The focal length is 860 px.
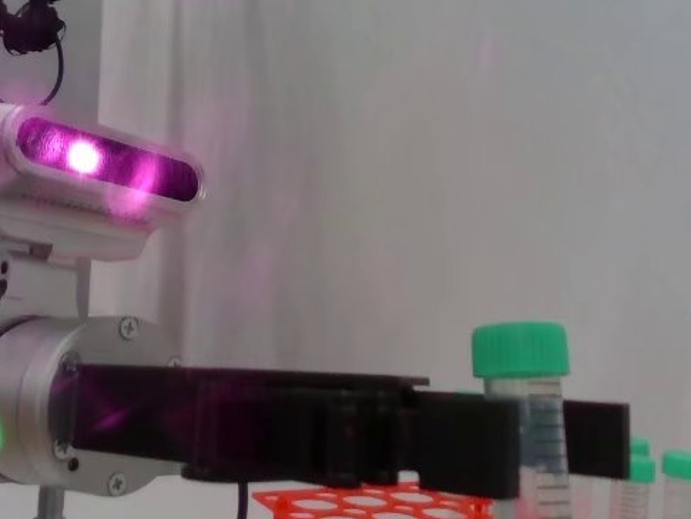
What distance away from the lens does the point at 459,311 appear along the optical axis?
2.723ft

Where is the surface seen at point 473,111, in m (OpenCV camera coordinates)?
(0.127, -0.146, 0.853)

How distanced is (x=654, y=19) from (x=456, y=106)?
0.226 meters

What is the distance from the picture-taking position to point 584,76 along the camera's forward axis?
745 millimetres

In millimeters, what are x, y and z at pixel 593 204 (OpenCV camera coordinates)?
(204, -45, 718)

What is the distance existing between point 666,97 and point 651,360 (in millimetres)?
203

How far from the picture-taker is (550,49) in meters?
0.780

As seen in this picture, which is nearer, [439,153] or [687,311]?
[687,311]

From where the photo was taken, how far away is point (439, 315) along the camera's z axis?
85.3cm

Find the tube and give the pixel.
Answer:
(532,434)

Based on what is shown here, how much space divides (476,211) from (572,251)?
0.129 meters

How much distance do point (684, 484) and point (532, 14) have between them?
490 millimetres

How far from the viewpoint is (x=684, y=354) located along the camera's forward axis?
62.7 centimetres

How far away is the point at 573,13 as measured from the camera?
0.764 m

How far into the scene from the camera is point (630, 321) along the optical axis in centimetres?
66.9

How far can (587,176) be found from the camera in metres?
0.728
